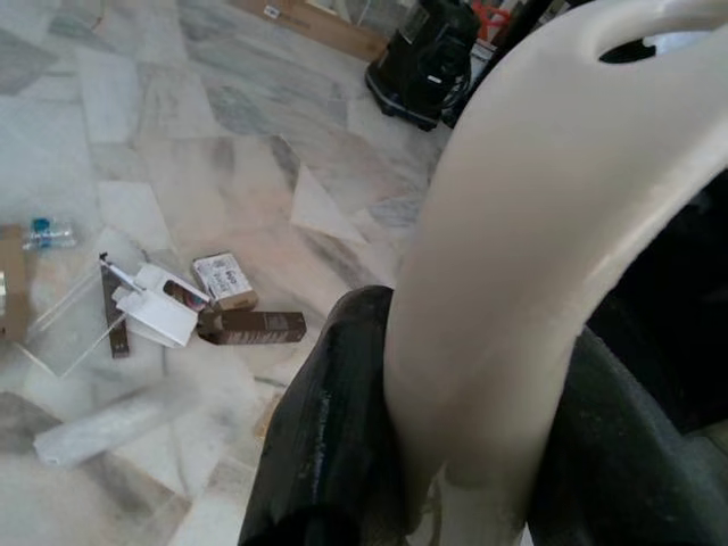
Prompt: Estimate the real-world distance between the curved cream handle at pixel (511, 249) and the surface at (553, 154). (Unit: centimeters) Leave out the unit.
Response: 1.7

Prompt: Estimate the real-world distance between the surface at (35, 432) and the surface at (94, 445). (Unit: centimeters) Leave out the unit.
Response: 7.9

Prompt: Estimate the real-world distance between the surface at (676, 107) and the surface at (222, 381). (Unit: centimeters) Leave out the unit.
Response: 84.3

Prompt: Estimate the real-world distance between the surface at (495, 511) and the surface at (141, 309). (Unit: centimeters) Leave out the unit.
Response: 82.9

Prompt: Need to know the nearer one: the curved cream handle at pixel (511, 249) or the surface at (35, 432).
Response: curved cream handle at pixel (511, 249)

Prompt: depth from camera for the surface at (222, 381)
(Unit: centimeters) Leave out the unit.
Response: 82.3

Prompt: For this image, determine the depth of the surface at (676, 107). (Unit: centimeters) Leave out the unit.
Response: 7.0

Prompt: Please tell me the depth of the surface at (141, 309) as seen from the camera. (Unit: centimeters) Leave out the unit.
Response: 78.8

